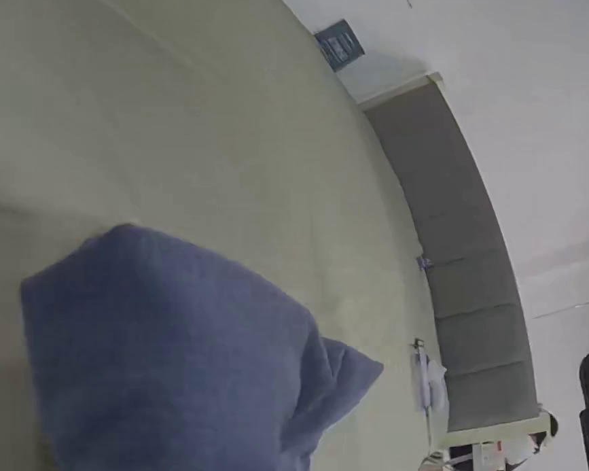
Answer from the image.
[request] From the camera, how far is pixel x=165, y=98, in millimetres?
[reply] 243 mm
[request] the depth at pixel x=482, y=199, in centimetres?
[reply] 116.2 cm
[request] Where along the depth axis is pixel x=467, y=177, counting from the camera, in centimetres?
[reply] 119.9 cm
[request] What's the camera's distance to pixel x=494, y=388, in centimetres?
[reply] 97.1 cm
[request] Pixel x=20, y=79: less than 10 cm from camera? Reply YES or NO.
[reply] NO
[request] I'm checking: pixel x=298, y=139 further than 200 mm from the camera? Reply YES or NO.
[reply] YES
